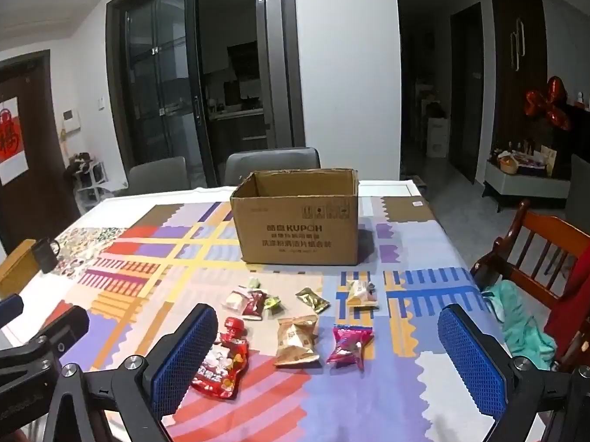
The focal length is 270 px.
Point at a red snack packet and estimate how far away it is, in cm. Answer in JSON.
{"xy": [351, 339], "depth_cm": 34.1}
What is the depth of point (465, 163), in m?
2.946
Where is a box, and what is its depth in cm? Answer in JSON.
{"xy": [291, 215], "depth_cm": 46.5}
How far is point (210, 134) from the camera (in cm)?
175.5
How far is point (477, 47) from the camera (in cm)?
209.9
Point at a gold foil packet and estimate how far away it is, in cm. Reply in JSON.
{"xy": [296, 331], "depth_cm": 34.6}
